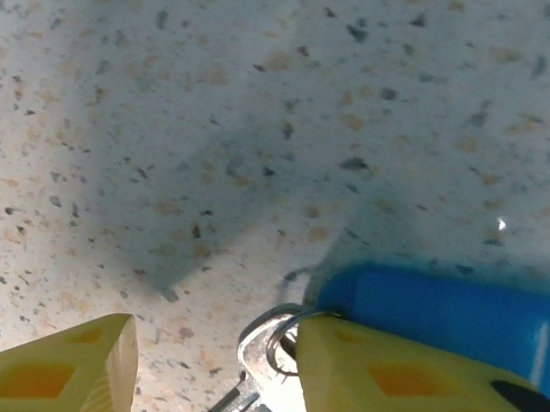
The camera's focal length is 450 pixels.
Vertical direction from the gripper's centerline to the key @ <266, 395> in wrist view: down
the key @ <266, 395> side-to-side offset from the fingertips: right by 1.1 centimetres
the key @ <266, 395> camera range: 10.2 centimetres
